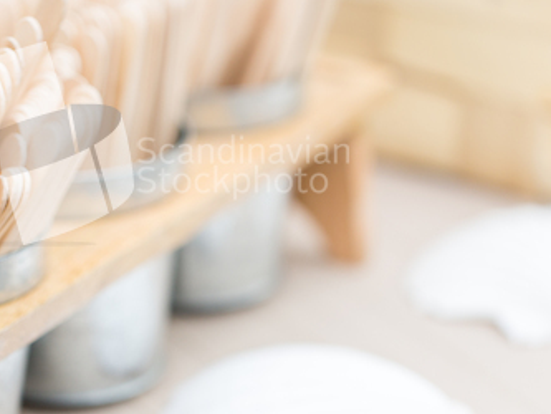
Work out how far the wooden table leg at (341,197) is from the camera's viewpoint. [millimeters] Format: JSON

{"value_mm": 836}

